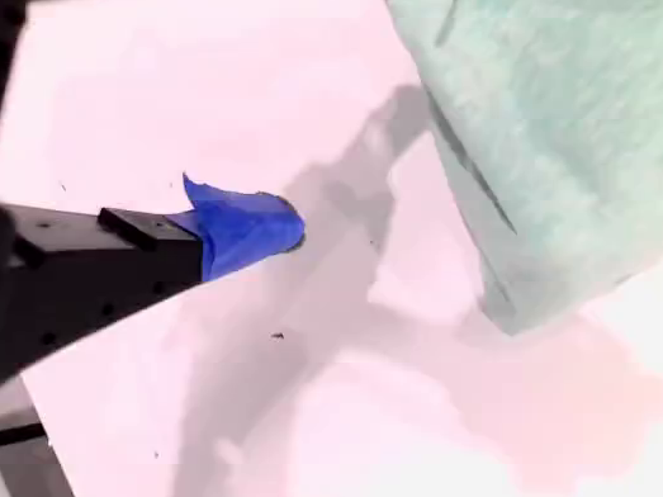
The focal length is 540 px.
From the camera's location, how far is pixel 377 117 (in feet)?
0.576

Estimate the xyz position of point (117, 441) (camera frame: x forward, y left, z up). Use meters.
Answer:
(0.242, 0.090, -0.090)

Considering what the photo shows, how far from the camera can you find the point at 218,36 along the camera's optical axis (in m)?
0.219

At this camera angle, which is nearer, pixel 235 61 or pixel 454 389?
pixel 454 389

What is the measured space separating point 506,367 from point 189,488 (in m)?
0.136

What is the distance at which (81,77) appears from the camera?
0.278 m

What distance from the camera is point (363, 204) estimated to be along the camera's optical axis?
0.579ft

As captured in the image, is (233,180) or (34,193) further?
(34,193)

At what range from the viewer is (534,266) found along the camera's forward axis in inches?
5.48

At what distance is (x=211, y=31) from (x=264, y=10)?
0.029 metres

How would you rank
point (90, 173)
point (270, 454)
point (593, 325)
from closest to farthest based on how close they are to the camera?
1. point (593, 325)
2. point (270, 454)
3. point (90, 173)

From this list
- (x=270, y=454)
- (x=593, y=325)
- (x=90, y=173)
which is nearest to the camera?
(x=593, y=325)

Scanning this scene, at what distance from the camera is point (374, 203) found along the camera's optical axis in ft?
0.572

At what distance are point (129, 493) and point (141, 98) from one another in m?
0.185

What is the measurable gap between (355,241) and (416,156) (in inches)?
1.42

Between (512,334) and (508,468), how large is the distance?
0.038 m

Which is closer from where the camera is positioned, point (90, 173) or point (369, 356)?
point (369, 356)

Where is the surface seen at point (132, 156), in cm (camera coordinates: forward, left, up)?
(25.0, 9.0, 4.6)

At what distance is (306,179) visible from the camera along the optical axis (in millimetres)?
191

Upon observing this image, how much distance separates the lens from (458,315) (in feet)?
0.511

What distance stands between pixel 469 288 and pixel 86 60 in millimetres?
233

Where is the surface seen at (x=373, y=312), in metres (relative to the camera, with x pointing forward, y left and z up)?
(0.172, -0.013, -0.022)

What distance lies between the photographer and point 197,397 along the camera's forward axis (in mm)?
216
